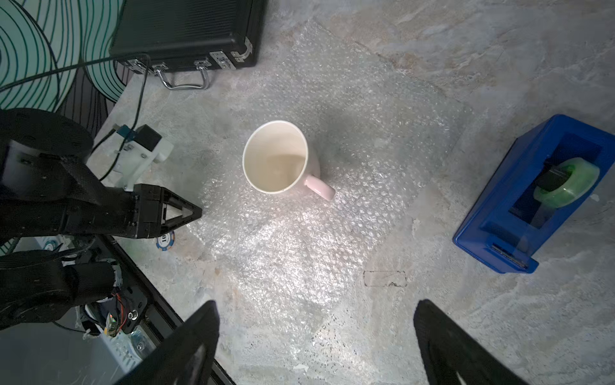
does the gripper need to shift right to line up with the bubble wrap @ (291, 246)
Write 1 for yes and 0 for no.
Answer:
0
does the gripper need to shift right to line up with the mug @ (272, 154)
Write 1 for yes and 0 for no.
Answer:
0
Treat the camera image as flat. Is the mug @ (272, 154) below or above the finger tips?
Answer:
above
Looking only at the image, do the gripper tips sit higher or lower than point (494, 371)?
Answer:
higher
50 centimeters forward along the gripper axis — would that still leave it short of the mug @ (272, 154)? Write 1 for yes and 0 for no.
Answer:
0
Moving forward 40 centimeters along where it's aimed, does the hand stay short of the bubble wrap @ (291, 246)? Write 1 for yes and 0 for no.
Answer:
0
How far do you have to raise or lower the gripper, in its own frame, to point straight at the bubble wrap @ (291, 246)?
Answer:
13.2 centimeters down
